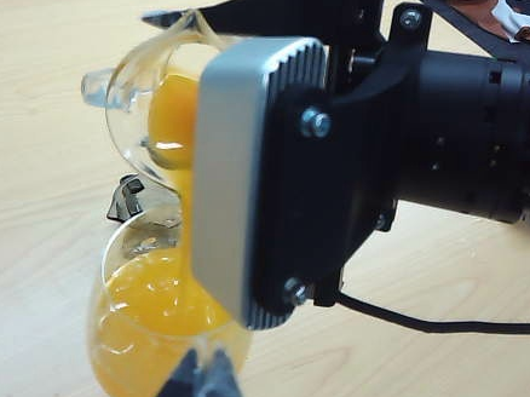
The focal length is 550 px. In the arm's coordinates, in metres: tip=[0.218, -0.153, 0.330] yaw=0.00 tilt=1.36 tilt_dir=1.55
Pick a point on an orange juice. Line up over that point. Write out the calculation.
Orange juice: at (150, 314)
Spot straight below the gripper: below the image
Error right in the image ≈ -0.024 m
Error up in the image ≈ 0.088 m
Image right, in the arm's axes = (cos(yaw), sin(yaw)) = (cos(0.00), sin(0.00)) = (1.000, 0.000)
Image up, in the arm's axes = (-sin(yaw), cos(yaw)) = (0.000, 1.000)
Move = error right · image right + error up · image up = -0.024 · (1.000, 0.000) + 0.088 · (0.000, 1.000) = (-0.024, 0.088) m
Target = tip + move = (0.218, -0.153) + (-0.024, 0.088) = (0.194, -0.065) m
Distance to move = √((-0.024)² + 0.088²) = 0.091 m
Already lined up (within 0.02 m)? 0.091 ≥ 0.02, so no
